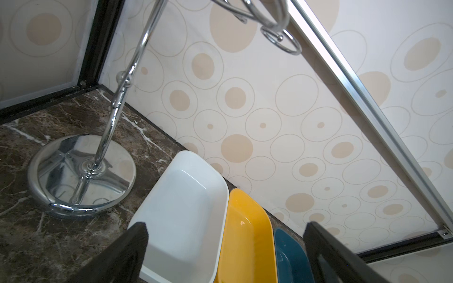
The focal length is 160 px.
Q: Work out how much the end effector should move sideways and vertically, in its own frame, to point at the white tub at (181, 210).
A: left by 9.8 cm, down by 20.9 cm
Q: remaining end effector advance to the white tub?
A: roughly 19.5 cm
